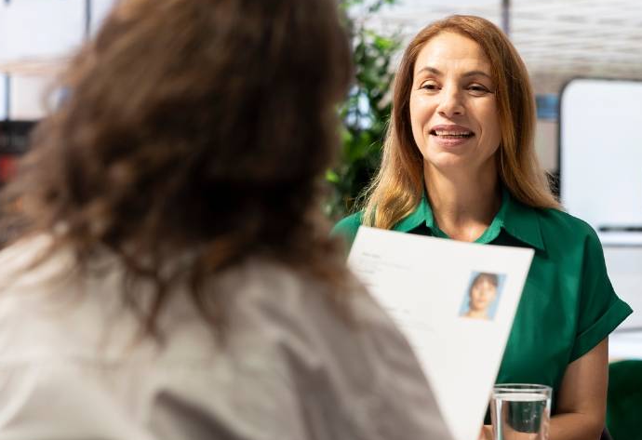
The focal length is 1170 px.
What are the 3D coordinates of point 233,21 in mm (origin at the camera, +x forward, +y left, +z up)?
(928, 69, 156)

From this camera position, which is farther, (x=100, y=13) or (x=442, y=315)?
(x=442, y=315)

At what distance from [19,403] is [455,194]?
1.39 meters

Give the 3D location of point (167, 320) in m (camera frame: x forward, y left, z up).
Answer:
(0.89, 0.12, -0.08)

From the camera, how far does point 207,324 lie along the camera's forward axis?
876mm

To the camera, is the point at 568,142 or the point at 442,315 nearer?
the point at 442,315

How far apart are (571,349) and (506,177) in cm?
34

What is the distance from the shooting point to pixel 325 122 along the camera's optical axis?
3.21 feet

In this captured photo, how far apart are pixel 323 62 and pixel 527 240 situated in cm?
118

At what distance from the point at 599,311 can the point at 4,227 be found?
1.25 m

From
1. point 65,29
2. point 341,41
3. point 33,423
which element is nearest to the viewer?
point 33,423

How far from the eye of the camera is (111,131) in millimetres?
912

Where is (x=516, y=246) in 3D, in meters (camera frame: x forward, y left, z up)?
(2.09, -0.35, -0.05)

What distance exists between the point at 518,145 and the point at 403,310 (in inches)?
28.2

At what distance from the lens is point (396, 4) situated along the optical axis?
7.33 meters

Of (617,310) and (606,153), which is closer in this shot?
(617,310)

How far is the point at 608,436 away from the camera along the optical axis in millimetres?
2035

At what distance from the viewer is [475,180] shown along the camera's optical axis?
2146 mm

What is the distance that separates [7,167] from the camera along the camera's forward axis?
1.20m

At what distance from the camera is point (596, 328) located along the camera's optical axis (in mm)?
2022

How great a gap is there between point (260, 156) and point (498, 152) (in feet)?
4.23

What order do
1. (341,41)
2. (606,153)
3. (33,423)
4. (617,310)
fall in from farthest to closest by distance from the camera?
(606,153)
(617,310)
(341,41)
(33,423)

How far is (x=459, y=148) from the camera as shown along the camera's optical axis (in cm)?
209
